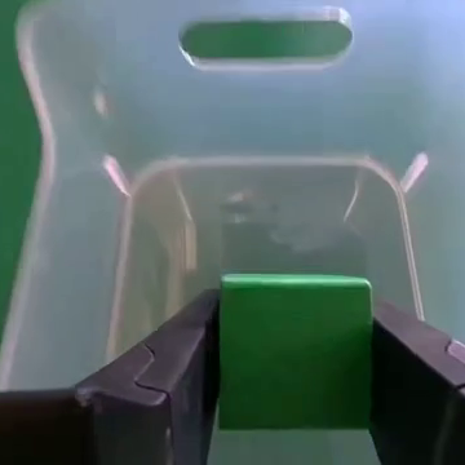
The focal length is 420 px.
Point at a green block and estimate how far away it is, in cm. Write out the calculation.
Pixel: (296, 317)
Edges: (294, 427), (296, 275)
Size in the image = sqrt((296 - 294)**2 + (427 - 275)**2) = 152 px
Physical size ~ 3.0 cm
Depth = focal length * physical size / size in the image = 420 * 3.0 / 152 = 8.3 cm
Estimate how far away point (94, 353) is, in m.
0.154
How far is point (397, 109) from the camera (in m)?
0.164
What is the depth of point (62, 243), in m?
0.172
